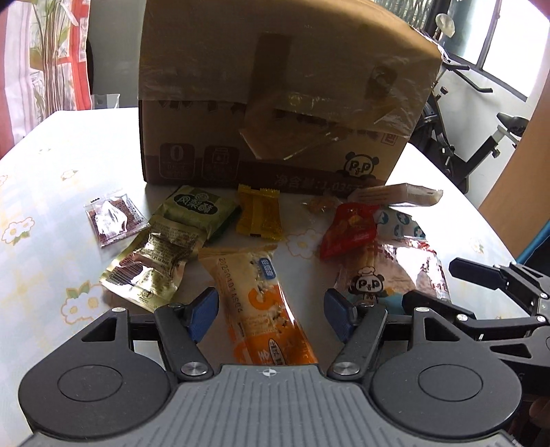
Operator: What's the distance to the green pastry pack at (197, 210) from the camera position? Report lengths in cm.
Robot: 21.9 cm
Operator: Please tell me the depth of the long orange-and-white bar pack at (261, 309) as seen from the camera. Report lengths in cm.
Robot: 13.9 cm
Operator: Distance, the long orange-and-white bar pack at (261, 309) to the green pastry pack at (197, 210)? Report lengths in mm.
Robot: 117 mm
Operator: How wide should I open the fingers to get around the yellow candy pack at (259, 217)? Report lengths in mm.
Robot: 39 mm
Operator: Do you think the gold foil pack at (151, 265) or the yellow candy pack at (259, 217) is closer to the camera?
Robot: the gold foil pack
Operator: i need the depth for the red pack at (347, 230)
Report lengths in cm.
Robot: 22.9 cm
